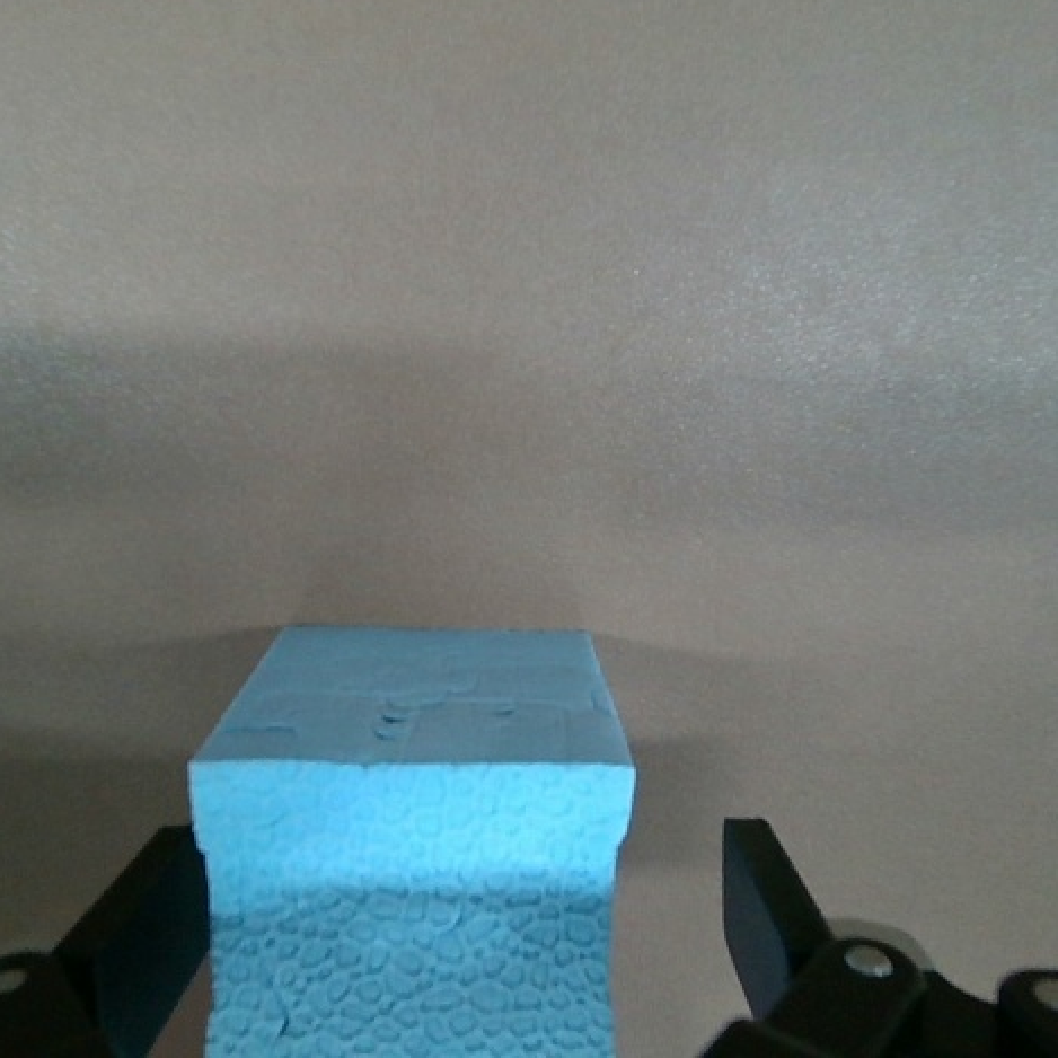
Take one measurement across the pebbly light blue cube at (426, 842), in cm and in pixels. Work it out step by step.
Real size ≈ 5.7 cm
Edge pixels: (199, 842), (619, 842)
Size in the image = 619 − 199 = 420 px
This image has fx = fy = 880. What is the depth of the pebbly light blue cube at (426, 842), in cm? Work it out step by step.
Depth = focal length × real size / size in the image = 880 × 5.7 / 420 = 11.9 cm
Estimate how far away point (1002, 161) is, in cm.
16.0
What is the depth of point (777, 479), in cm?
16.9
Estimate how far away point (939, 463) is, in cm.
17.0
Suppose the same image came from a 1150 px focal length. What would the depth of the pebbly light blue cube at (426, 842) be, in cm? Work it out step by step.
Depth = focal length × real size / size in the image = 1150 × 5.7 / 420 = 15.6 cm
